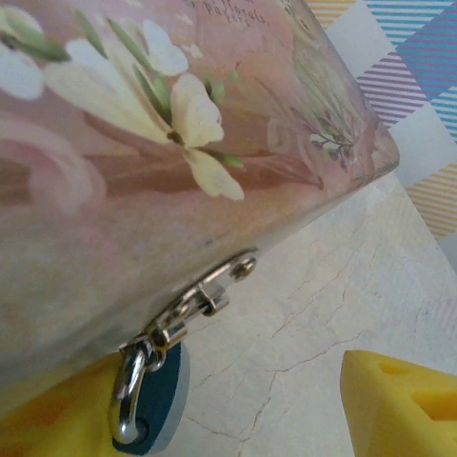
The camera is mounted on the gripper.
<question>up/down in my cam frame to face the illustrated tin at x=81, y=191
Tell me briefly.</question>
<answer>Up, in the camera frame.</answer>
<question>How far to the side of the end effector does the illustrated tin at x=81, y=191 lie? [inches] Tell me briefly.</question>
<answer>0.9 in to the left, roughly.</answer>
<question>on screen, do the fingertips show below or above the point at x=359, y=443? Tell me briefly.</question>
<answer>In the shot, the fingertips are above the point at x=359, y=443.</answer>
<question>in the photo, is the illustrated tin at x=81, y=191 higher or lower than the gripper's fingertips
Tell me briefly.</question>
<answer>In the photo, the illustrated tin at x=81, y=191 appears higher than the gripper's fingertips.</answer>
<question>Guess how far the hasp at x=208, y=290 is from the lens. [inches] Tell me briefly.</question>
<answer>Approximately 2.8 in.</answer>
